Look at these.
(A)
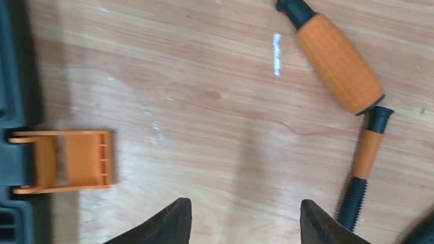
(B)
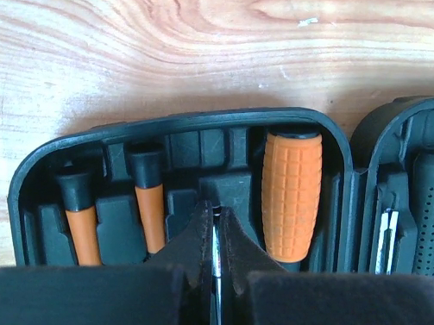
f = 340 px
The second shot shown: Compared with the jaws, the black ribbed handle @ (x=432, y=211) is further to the right in the image.
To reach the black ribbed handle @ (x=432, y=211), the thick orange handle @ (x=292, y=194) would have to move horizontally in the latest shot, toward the right.
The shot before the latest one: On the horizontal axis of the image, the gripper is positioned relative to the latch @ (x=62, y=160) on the right.
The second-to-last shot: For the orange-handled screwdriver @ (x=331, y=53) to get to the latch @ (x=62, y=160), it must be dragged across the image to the left.
